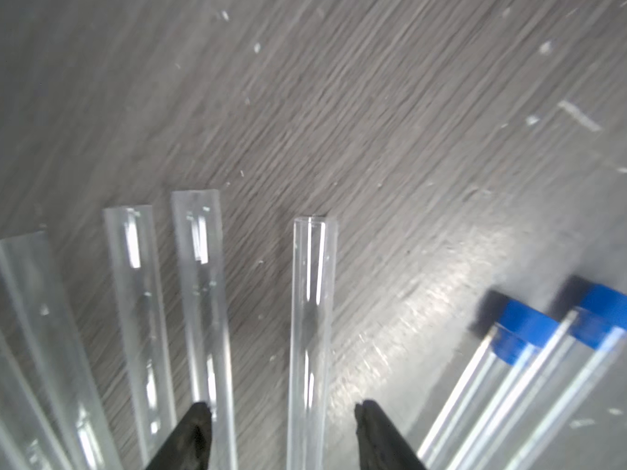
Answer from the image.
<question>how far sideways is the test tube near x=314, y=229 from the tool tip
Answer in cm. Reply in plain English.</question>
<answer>In the left-right direction, the test tube near x=314, y=229 is displaced from the claw by 1.5cm to the right.</answer>
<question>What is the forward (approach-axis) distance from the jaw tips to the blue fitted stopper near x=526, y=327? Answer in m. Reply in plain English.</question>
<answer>Ignoring sideways offset, the blue fitted stopper near x=526, y=327 is ahead of the fingertips along the gripper's axis by 0.023m.</answer>
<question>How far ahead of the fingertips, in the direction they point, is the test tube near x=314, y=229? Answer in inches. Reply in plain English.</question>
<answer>The approach depth from the fingertips to the test tube near x=314, y=229 is about 1.7in.</answer>
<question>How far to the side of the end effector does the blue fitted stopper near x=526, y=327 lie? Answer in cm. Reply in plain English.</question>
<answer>I need to move sideways to line up with the blue fitted stopper near x=526, y=327, and the move is 8.9cm to the right.</answer>
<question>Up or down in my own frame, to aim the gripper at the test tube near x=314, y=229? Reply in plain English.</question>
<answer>In gripper coordinates, pointing straight at the test tube near x=314, y=229 requires the gripper to move up.</answer>
